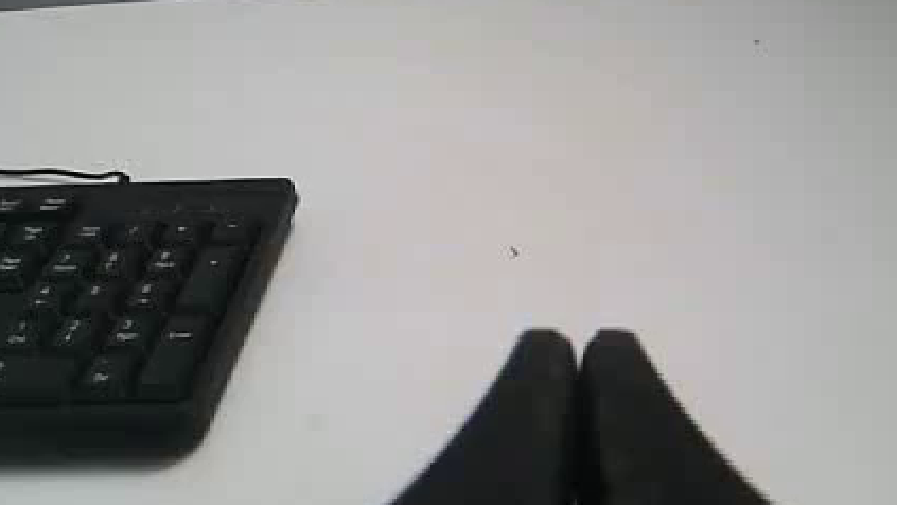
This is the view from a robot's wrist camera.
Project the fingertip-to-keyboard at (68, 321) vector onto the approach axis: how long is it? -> 23.7 centimetres
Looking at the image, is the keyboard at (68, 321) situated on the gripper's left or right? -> left
